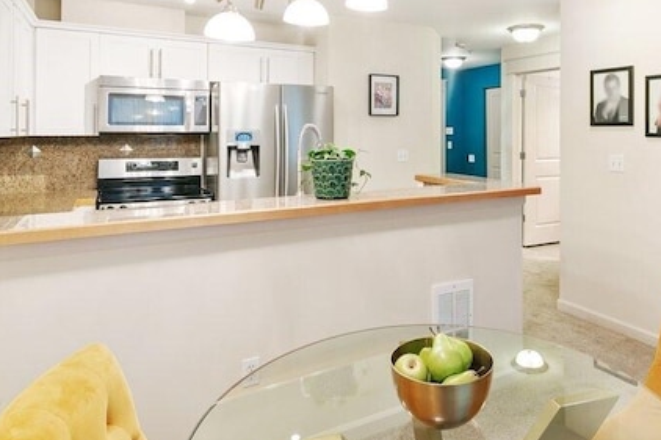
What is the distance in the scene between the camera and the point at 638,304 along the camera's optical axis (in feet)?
11.9

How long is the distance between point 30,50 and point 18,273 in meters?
2.79

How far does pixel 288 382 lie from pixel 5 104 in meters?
2.85

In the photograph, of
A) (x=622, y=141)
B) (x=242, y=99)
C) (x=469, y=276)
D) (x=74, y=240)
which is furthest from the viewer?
(x=242, y=99)

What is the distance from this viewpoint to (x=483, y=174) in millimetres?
7869

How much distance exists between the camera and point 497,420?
156 cm

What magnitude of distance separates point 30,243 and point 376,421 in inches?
49.1

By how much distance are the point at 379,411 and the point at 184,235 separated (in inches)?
40.6

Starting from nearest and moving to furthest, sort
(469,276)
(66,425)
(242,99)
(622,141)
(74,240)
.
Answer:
(66,425) → (74,240) → (469,276) → (622,141) → (242,99)

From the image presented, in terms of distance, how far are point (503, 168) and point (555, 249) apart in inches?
46.8

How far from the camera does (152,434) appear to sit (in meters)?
2.20

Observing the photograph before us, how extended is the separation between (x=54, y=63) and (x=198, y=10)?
1.19 m

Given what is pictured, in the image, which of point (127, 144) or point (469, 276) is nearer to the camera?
point (469, 276)

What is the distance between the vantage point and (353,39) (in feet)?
16.3

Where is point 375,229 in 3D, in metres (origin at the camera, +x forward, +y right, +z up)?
(2.61, 0.21, -0.04)

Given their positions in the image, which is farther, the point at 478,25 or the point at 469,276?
the point at 478,25

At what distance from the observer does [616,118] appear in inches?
145

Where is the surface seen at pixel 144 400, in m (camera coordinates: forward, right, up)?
(2.17, -0.68, -0.67)

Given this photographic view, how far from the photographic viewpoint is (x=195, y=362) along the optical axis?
224 cm

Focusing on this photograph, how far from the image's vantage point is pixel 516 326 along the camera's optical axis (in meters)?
3.02

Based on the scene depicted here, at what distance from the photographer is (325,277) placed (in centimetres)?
250

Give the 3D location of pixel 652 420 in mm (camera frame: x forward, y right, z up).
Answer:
(1339, 820, -513)

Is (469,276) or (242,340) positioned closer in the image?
(242,340)
